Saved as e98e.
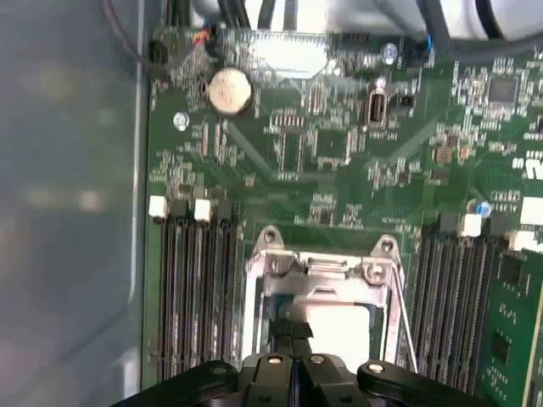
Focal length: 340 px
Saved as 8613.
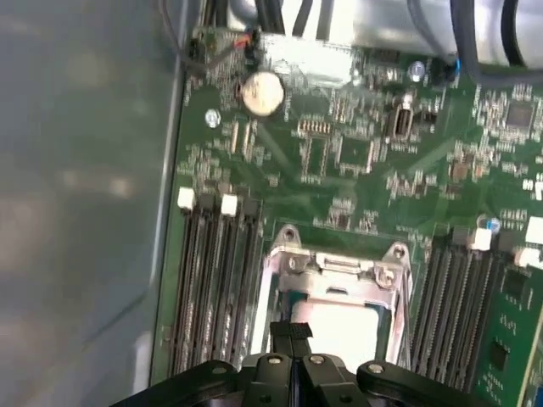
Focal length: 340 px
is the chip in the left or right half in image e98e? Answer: right
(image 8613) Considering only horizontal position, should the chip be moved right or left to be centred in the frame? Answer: left
